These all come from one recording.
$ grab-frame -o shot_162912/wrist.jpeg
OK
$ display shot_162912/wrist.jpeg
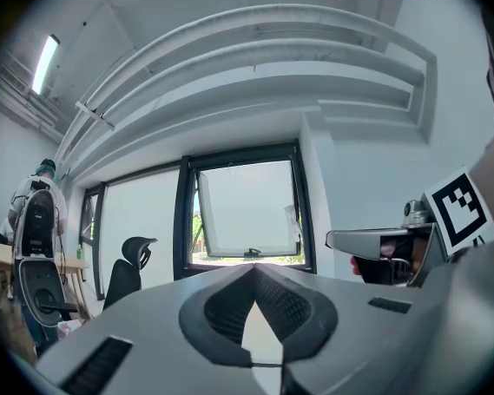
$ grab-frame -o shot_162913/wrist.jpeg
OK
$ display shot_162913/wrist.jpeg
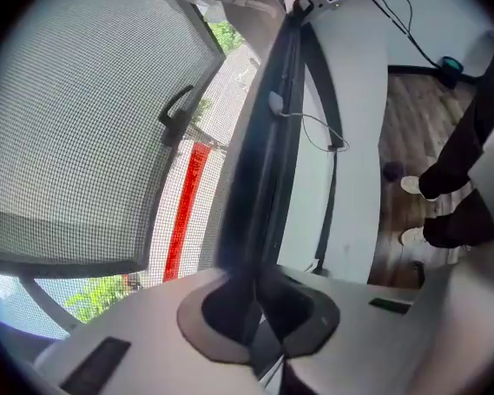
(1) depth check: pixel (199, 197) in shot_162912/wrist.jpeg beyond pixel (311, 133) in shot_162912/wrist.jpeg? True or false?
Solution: true
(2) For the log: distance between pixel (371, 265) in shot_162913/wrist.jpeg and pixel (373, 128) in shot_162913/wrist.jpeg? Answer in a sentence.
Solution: Between pixel (371, 265) in shot_162913/wrist.jpeg and pixel (373, 128) in shot_162913/wrist.jpeg, the distance is 83.5 centimetres.
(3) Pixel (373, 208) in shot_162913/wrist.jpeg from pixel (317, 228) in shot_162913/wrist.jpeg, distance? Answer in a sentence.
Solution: Taking depth into account, pixel (373, 208) in shot_162913/wrist.jpeg and pixel (317, 228) in shot_162913/wrist.jpeg are 37.7 centimetres apart.
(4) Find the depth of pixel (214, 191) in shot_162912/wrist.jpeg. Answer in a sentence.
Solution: The camera is separated from pixel (214, 191) in shot_162912/wrist.jpeg by 111.5 centimetres.
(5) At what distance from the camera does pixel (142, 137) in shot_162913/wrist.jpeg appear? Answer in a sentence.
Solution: Pixel (142, 137) in shot_162913/wrist.jpeg lies at roughly 26.4 centimetres from the camera.
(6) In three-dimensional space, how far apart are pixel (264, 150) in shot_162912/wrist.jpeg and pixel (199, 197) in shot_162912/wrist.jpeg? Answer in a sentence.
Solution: The distance of pixel (264, 150) in shot_162912/wrist.jpeg from pixel (199, 197) in shot_162912/wrist.jpeg is about 66.4 centimetres.
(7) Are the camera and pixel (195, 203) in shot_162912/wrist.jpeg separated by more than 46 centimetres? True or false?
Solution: true
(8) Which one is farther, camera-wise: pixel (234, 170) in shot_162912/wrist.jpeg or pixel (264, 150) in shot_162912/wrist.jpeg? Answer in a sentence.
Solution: Seen from the camera, of pixel (234, 170) in shot_162912/wrist.jpeg and pixel (264, 150) in shot_162912/wrist.jpeg the further one is pixel (234, 170) in shot_162912/wrist.jpeg.
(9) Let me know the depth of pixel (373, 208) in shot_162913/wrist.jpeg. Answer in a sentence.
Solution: The estimated depth of pixel (373, 208) in shot_162913/wrist.jpeg from the camera is 60.2 centimetres.
